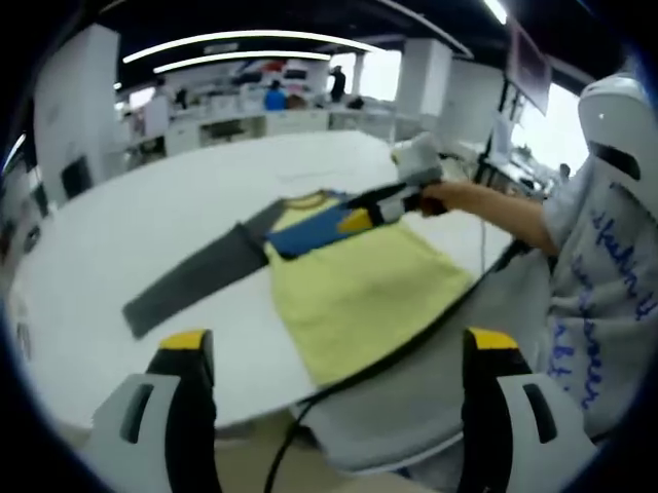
Q: What depth does the camera see point 240,70 at (cm)? Return JSON.
A: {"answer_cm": 443.2}
Q: What's the z-distance of point 352,295 from the camera (cm)? Return JSON.
A: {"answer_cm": 35.3}
Q: Does point 359,382 sit beyond the 20 centimetres mark from the camera? Return JSON.
A: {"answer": true}
Q: Is it point 317,391 or point 279,181 that's farther from the camera? Return JSON.
A: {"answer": "point 279,181"}
Q: distance camera point 219,88
[cm] Return JSON.
A: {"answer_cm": 446.8}
Q: Distance between point 219,88 and point 279,181 please
[cm] Return JSON.
A: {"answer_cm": 646.8}
Q: Camera distance of point 457,385 (cm)? Return JSON.
A: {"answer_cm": 23.5}
Q: Now find how far point 352,295 is from point 359,382. [cm] Return JSON.
A: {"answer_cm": 14.6}
